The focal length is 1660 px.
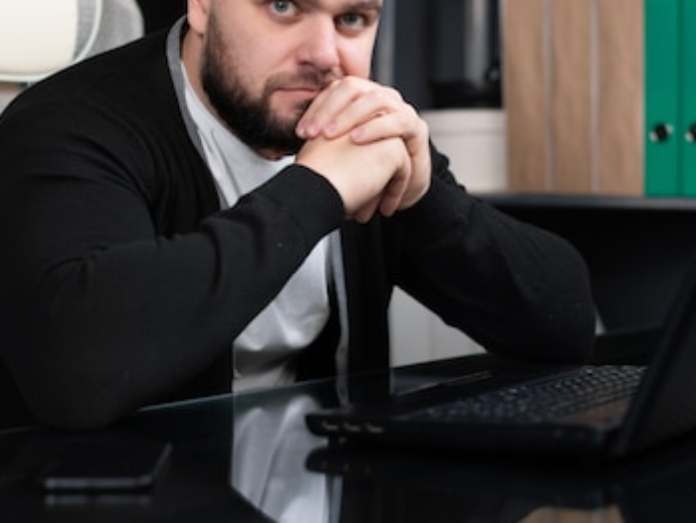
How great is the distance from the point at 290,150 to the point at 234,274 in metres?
0.43

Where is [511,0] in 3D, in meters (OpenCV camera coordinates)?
(0.31, -0.49, 3.11)

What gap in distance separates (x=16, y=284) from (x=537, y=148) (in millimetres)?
1850

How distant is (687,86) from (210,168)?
4.67 ft

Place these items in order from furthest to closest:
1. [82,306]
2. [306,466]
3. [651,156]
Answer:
1. [651,156]
2. [82,306]
3. [306,466]

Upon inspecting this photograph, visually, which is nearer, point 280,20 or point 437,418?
point 437,418

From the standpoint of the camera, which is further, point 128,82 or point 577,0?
point 577,0

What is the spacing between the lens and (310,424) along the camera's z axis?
44.3 inches

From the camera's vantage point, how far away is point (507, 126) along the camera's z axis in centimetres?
312

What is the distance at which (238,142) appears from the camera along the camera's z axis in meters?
1.78

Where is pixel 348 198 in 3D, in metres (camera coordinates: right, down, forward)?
(0.00, -0.06, 1.46)

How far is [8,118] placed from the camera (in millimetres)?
1593

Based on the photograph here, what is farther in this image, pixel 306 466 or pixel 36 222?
pixel 36 222

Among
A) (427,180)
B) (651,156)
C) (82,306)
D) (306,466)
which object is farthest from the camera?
(651,156)

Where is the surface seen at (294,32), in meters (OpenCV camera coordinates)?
(-0.06, -0.23, 1.70)

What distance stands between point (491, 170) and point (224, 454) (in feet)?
6.96

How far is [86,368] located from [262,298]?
0.18m

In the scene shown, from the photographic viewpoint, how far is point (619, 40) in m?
2.98

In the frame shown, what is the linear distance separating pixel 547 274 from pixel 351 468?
2.46 ft

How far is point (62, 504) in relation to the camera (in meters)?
0.93

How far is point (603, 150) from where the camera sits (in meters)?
3.01

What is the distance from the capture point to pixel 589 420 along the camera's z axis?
1043mm

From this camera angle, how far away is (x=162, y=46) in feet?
5.90
